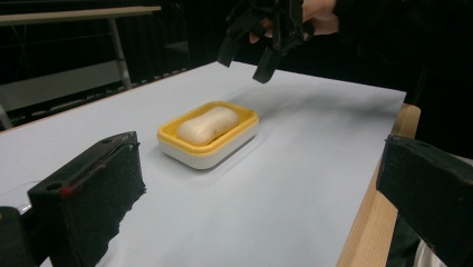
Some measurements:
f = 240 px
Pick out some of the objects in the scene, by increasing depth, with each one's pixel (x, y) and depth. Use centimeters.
- yellow and white soap dish: [172, 141], 29.7 cm
- white soap bar: [203, 129], 31.1 cm

